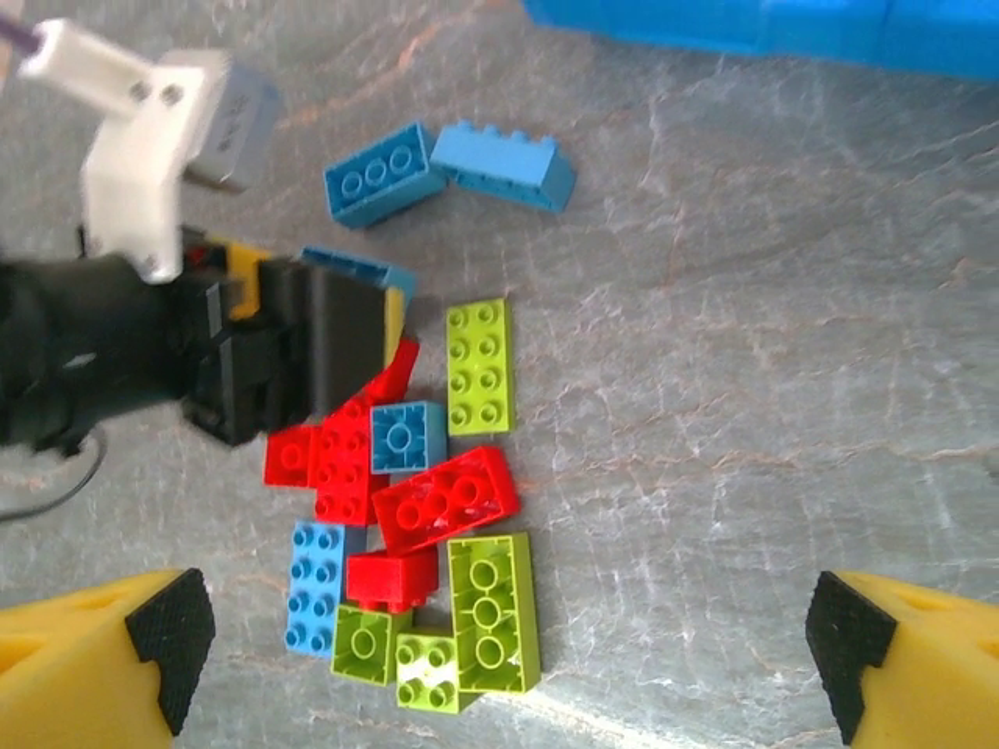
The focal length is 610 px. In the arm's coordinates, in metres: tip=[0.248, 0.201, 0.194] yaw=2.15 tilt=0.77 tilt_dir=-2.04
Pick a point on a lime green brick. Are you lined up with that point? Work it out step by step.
Lime green brick: at (494, 615)
Where the gripper would land, going straight down: (694, 528)
Gap right in the picture ≈ -0.084 m
Gap up in the picture ≈ -0.038 m
Picture right, in the arm's axes = (cos(yaw), sin(yaw)) = (cos(2.15), sin(2.15)) = (-0.547, 0.837)
Picture up, in the arm's axes = (-sin(yaw), cos(yaw)) = (-0.837, -0.547)
Move = gap right × picture right + gap up × picture up = -0.084 × (-0.547, 0.837) + (-0.038) × (-0.837, -0.547) = (0.078, -0.050) m
Target = tip + move = (0.248, 0.201) + (0.078, -0.050) = (0.326, 0.151) m
Length of the move = √(0.078² + (-0.050)²) = 0.093 m
Lined up (within 0.02 m)? 0.093 ≥ 0.02, so no
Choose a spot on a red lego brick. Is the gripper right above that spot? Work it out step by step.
Red lego brick: at (465, 492)
Where the gripper would land, going straight down: (694, 528)
Gap right in the picture ≈ -0.097 m
Gap up in the picture ≈ 0.014 m
Picture right, in the arm's axes = (cos(yaw), sin(yaw)) = (cos(2.15), sin(2.15)) = (-0.547, 0.837)
Picture up, in the arm's axes = (-sin(yaw), cos(yaw)) = (-0.837, -0.547)
Move = gap right × picture right + gap up × picture up = -0.097 × (-0.547, 0.837) + 0.014 × (-0.837, -0.547) = (0.041, -0.089) m
Target = tip + move = (0.248, 0.201) + (0.041, -0.089) = (0.289, 0.112) m
Length of the move = √(0.041² + (-0.089)²) = 0.098 m
Lined up (within 0.02 m)? 0.098 ≥ 0.02, so no
